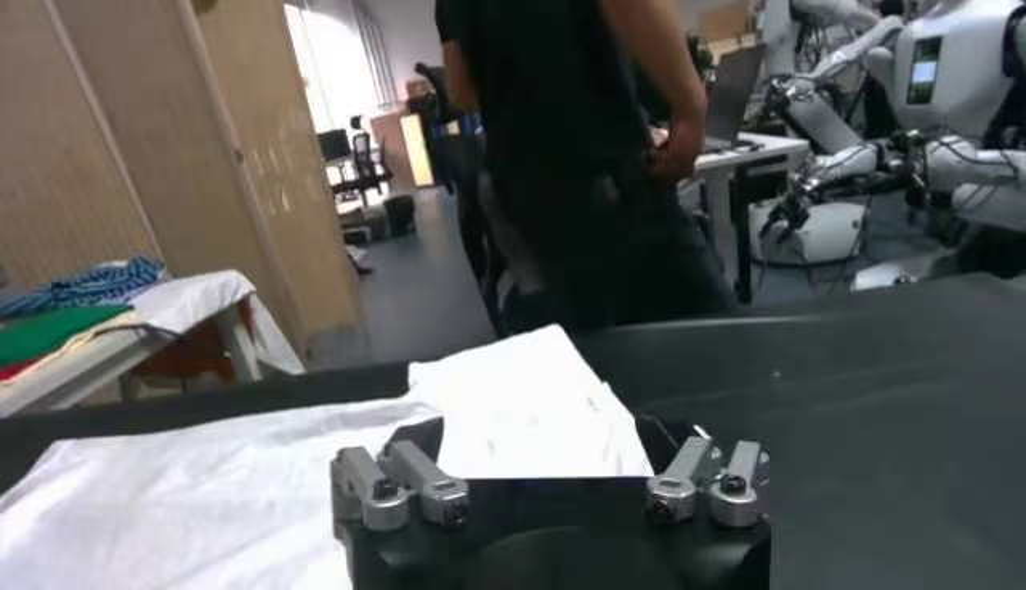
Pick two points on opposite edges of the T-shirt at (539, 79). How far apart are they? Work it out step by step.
Actual span ≈ 26.9 cm
Edges: (478, 94), (624, 59)
Span in the image = √((624 - 478)² + (94 - 59)²) = 150 px
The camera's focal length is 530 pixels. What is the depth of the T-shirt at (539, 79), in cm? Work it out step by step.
Distance from the camera = focal length · actual span / span in the image = 530 · 26.9 / 150 = 95.0 cm
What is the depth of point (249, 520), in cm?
36.8
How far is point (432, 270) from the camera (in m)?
3.798
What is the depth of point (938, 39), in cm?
132.3
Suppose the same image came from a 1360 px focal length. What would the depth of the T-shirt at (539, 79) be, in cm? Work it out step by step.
Distance from the camera = focal length · actual span / span in the image = 1360 · 26.9 / 150 = 243.9 cm
